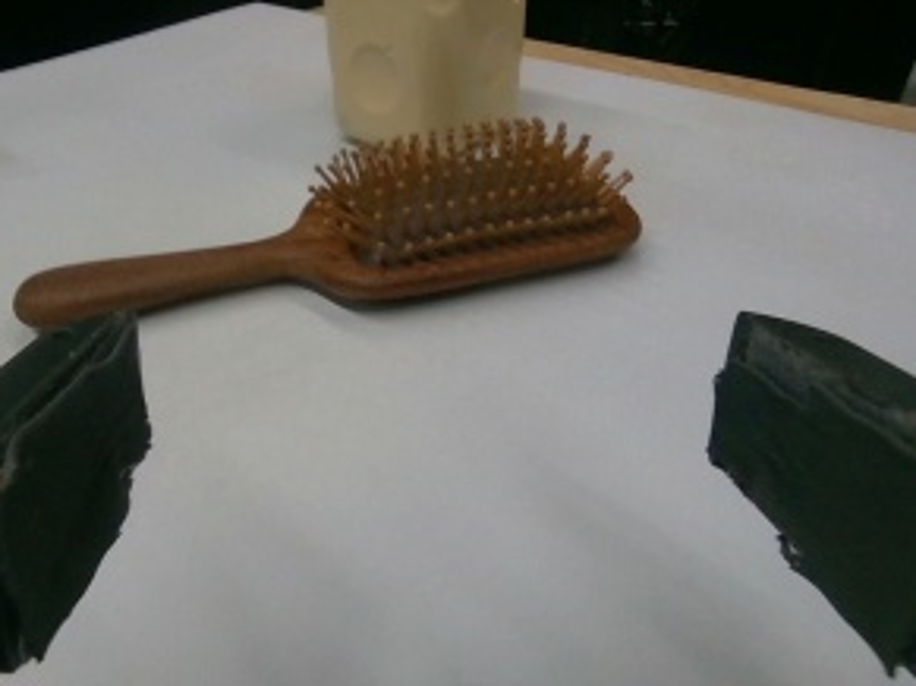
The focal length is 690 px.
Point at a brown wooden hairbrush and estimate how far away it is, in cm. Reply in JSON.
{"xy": [445, 212], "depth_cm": 24.9}
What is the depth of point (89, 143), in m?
0.41
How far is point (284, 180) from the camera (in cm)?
34.8
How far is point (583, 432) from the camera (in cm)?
19.7
